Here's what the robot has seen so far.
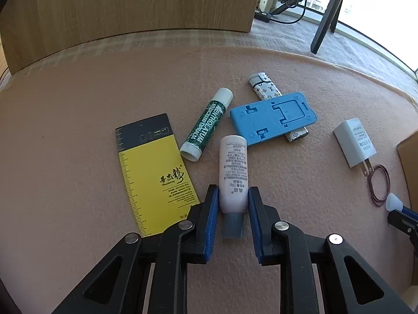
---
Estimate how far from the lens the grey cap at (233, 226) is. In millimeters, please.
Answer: It's roughly 108 mm from the lens.
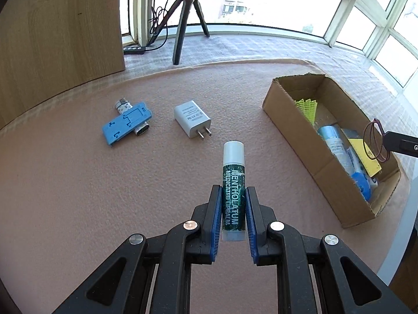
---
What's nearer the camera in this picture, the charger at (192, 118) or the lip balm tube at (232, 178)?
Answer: The lip balm tube sits closer.
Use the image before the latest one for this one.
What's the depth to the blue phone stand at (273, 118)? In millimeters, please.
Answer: Looks like 154 mm.
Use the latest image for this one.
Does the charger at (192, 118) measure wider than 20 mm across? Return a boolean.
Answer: True
